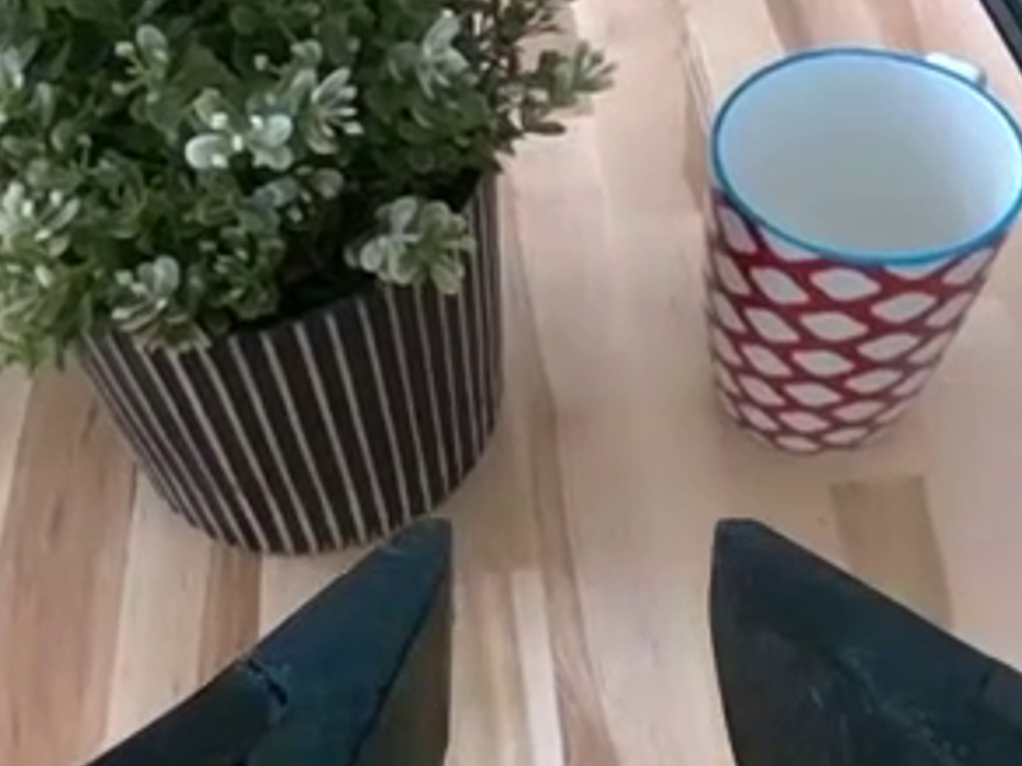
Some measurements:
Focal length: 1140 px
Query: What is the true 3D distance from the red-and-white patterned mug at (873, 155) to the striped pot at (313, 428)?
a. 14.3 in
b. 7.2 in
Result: b
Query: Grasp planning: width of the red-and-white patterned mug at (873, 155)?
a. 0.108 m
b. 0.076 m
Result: b
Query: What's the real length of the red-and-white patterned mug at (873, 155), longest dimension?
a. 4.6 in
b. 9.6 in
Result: a
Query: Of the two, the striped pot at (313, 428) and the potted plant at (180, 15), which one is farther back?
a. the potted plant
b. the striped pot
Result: b
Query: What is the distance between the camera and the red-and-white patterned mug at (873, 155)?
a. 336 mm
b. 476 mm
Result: a
